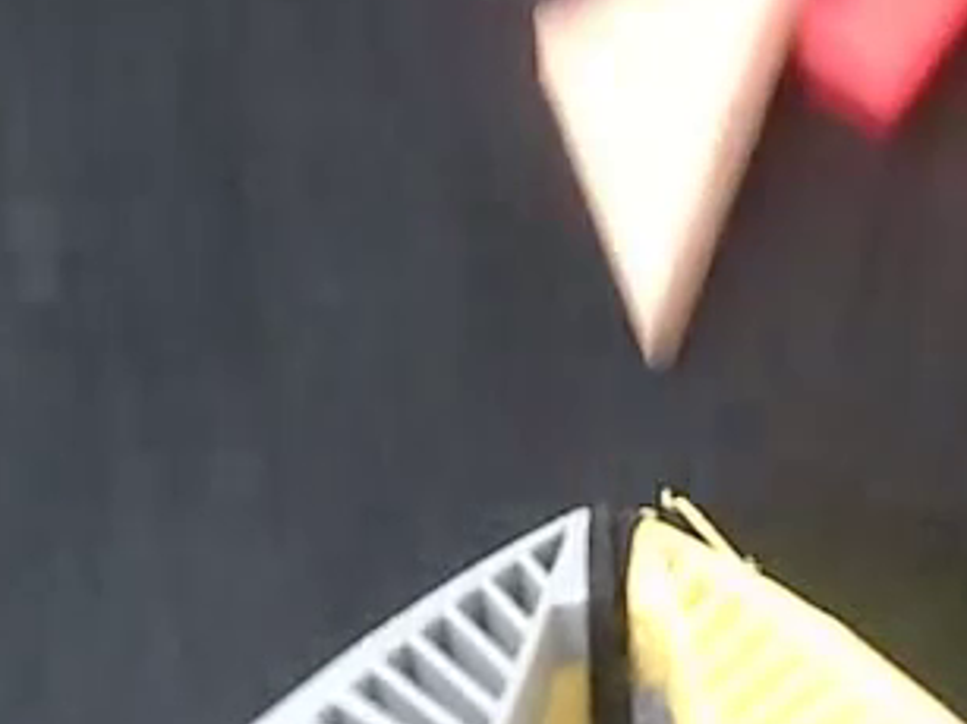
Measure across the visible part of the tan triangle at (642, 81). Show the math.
Actual size ~ 2.8 cm
Edges: (536, 45), (759, 122)
Apparent size = sqrt((759 - 536)**2 + (122 - 45)**2) = 236 px
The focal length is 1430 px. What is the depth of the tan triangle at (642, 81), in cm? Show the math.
Distance = focal length * actual size / apparent size = 1430 * 2.8 / 236 = 17.0 cm
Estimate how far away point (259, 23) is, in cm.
16.8
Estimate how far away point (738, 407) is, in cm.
15.6
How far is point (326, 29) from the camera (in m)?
0.168
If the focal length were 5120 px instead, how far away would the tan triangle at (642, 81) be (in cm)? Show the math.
Distance = focal length * actual size / apparent size = 5120 * 2.8 / 236 = 60.7 cm
